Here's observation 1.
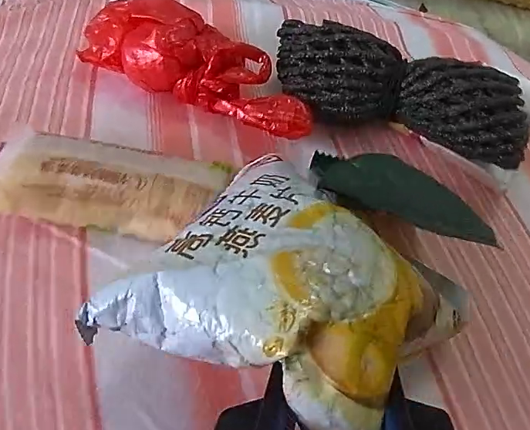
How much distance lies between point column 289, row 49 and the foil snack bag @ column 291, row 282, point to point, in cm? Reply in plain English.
It's about 14.7 centimeters.

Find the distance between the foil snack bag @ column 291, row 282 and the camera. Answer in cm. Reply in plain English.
Approximately 9.9 centimeters.

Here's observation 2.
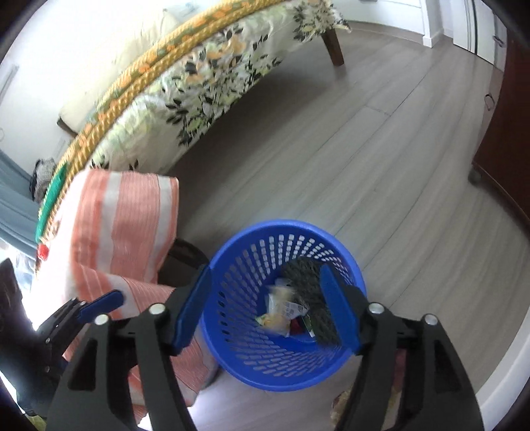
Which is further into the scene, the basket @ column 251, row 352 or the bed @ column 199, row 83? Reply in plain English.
The more distant is the bed.

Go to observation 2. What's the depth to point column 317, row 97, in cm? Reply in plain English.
Approximately 75.4 centimeters.

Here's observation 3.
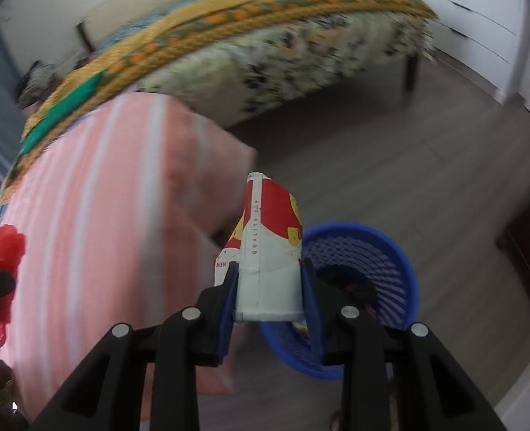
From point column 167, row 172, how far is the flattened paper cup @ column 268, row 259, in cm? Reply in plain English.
approx 17.9 centimeters

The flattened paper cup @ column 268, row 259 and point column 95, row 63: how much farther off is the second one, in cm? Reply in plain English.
It's 51.8 centimeters farther away.

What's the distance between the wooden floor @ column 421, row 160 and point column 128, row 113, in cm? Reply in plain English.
My estimate is 91.6 centimeters.

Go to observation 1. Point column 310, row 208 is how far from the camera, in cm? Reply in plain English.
I'd estimate 11.5 centimeters.

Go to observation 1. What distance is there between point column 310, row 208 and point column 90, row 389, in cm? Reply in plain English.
Just about 8.4 centimeters.

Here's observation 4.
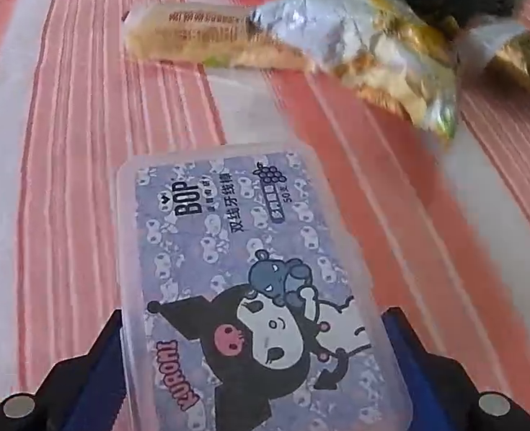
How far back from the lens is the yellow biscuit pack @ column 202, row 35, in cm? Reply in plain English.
Roughly 18.7 centimeters from the viewpoint.

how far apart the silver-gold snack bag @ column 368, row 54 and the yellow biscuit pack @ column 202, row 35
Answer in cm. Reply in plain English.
Straight line: 8.0 centimeters.

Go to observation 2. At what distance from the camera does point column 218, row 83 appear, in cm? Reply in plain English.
Depth: 54.2 centimeters.

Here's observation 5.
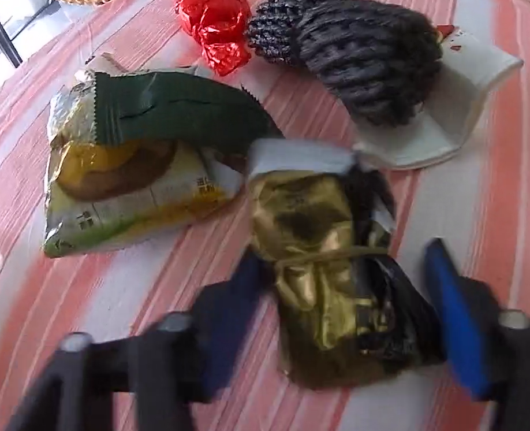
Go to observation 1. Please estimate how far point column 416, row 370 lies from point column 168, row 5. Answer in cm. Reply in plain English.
My estimate is 19.5 centimeters.

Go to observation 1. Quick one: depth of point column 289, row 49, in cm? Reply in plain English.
I'd estimate 21.3 centimeters.

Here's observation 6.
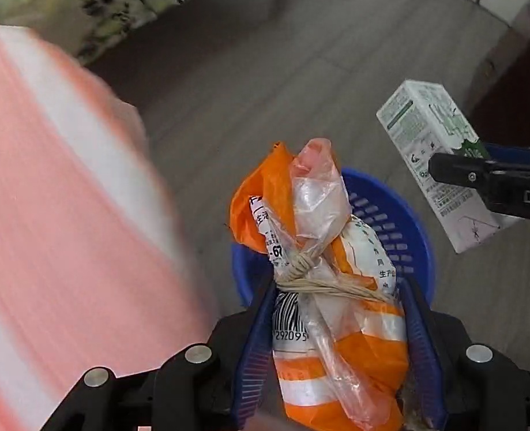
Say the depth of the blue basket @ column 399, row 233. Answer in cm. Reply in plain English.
Estimated at 47.7 centimeters.

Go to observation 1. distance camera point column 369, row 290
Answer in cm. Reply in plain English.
Close to 10.0 centimeters.

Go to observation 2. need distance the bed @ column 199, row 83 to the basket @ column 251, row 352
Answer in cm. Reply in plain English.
Close to 71.1 centimeters.

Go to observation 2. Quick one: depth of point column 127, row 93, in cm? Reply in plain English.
The depth is 42.4 centimeters.

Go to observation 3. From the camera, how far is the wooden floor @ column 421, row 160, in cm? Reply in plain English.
I'd estimate 72.3 centimeters.

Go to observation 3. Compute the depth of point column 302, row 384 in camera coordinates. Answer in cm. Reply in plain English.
Point column 302, row 384 sits about 49.0 centimeters away.

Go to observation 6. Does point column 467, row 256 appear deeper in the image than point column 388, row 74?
No.

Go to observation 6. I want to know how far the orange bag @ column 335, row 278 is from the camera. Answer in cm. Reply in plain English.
11.5 centimeters from the camera.

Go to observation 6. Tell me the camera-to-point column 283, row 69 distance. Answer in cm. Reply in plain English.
92.7 centimeters.

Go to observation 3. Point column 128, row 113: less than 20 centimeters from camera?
No.

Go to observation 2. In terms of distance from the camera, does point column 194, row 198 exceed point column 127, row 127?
Yes.

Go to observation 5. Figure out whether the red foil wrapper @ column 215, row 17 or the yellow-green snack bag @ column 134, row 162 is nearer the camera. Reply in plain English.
Pretty sure it's the yellow-green snack bag.

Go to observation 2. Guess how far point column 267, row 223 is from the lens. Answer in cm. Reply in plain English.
The depth is 30.6 centimeters.

